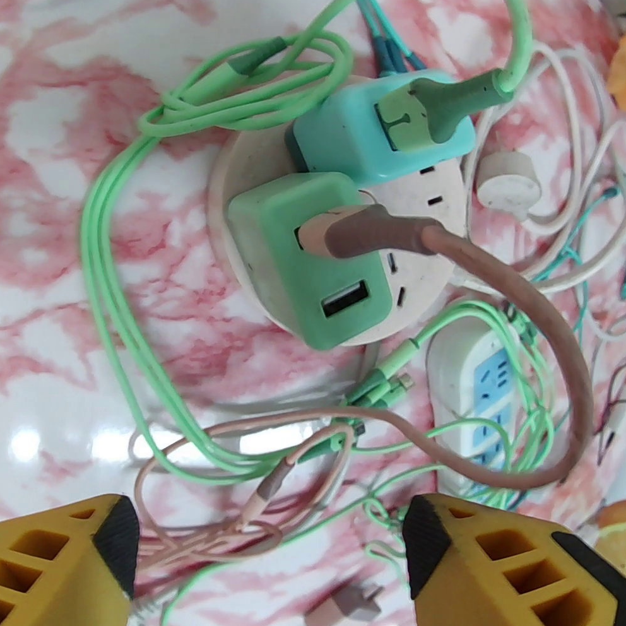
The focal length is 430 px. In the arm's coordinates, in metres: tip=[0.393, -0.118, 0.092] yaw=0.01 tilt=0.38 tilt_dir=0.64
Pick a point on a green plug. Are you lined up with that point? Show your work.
Green plug: pixel (422, 114)
Where the gripper would land: (179, 369)
Error right in the picture ≈ 0.039 m
Error up in the picture ≈ 0.089 m
Picture right, in the arm's axes = (cos(yaw), sin(yaw)) = (cos(0.01), sin(0.01)) = (1.000, 0.010)
Picture up, in the arm's axes = (-sin(yaw), cos(yaw)) = (-0.010, 1.000)
Move = error right * picture right + error up * picture up = 0.039 * (1.000, 0.010) + 0.089 * (-0.010, 1.000) = (0.038, 0.089) m
New position = tip + move = (0.393, -0.118) + (0.038, 0.089) = (0.431, -0.029) m
Length of the move = sqrt(0.038^2 + 0.089^2) = 0.097 m
Lined up (within 0.02 m)? 0.097 >= 0.02, so no
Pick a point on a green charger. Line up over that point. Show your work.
Green charger: pixel (327, 300)
Where the gripper would land: (179, 369)
Error right in the picture ≈ 0.025 m
Error up in the picture ≈ 0.044 m
Picture right, in the arm's axes = (cos(yaw), sin(yaw)) = (cos(0.01), sin(0.01)) = (1.000, 0.010)
Picture up, in the arm's axes = (-sin(yaw), cos(yaw)) = (-0.010, 1.000)
Move = error right * picture right + error up * picture up = 0.025 * (1.000, 0.010) + 0.044 * (-0.010, 1.000) = (0.025, 0.044) m
New position = tip + move = (0.393, -0.118) + (0.025, 0.044) = (0.418, -0.074) m
Length of the move = sqrt(0.025^2 + 0.044^2) = 0.051 m
Lined up to begin with (within 0.02 m)? 0.051 >= 0.02, so no
